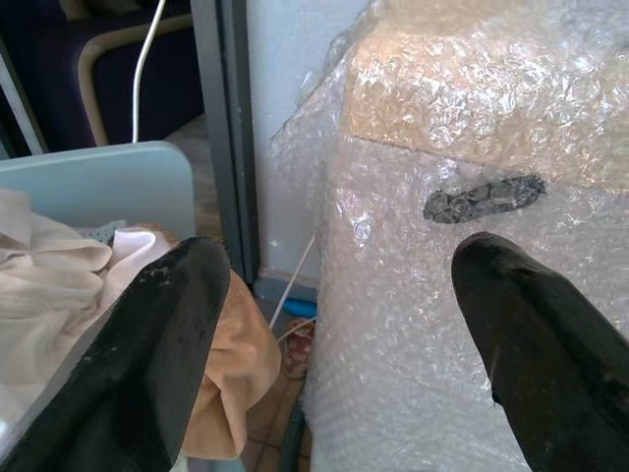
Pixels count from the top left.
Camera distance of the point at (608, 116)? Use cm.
16.2
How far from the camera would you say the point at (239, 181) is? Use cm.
90.3
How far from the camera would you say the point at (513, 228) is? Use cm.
19.5
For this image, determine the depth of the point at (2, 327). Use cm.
22.2
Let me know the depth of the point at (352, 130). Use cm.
20.8
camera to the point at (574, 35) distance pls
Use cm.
17.0
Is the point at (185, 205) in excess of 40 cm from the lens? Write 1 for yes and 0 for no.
1
